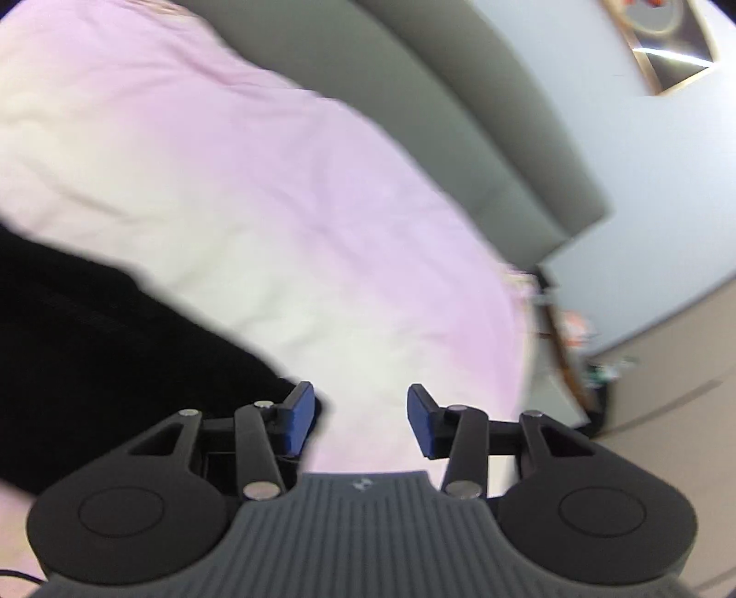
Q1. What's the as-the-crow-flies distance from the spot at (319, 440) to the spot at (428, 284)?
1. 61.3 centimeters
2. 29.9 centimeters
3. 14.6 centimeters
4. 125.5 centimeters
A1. 2. 29.9 centimeters

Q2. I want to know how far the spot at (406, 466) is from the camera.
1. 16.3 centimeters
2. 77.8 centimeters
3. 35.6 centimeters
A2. 3. 35.6 centimeters

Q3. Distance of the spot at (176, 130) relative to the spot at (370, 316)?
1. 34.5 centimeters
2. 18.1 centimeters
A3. 1. 34.5 centimeters

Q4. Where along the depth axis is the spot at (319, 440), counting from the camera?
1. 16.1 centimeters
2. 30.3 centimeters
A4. 2. 30.3 centimeters

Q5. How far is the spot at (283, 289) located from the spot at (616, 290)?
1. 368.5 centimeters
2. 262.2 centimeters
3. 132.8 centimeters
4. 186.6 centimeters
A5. 3. 132.8 centimeters

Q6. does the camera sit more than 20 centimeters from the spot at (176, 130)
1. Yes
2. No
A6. 1. Yes

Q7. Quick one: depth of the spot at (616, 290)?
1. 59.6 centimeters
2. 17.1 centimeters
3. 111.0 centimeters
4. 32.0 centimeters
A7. 3. 111.0 centimeters

